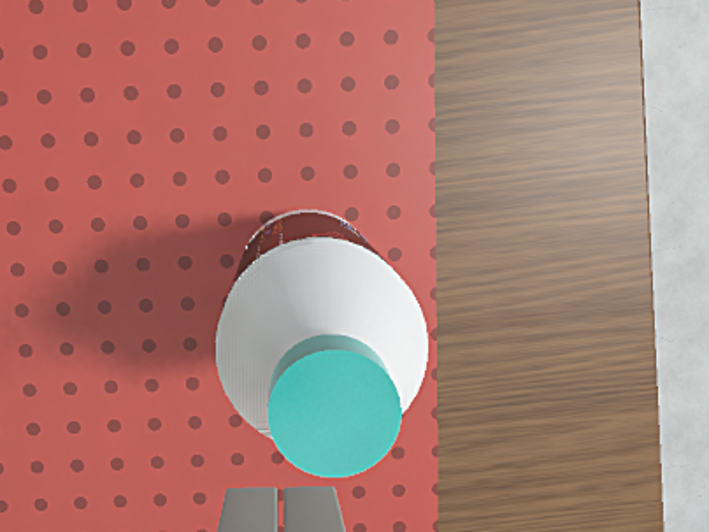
Camera distance of the bottle at x=329, y=373? Roughly is fine. Spell it out. One hundred fifty-three millimetres
Camera distance of the spot at x=432, y=218? Roughly is fine. Spell it out. Three hundred sixteen millimetres
Camera distance of the spot at x=585, y=271? Roughly is fine. Spell it out. Three hundred twenty-nine millimetres
Camera distance of the spot at x=271, y=37? Roughly is fine. Spell it out. Two hundred ninety-five millimetres
Camera distance of the spot at x=25, y=251? Roughly is fine. Spell it out. Two hundred ninety-nine millimetres
Camera distance of the spot at x=525, y=153? Roughly is fine. Spell it out. Three hundred seventeen millimetres
How far back from the lens is the spot at x=358, y=325? Roughly is fine. Spell it out. One hundred seventy-six millimetres
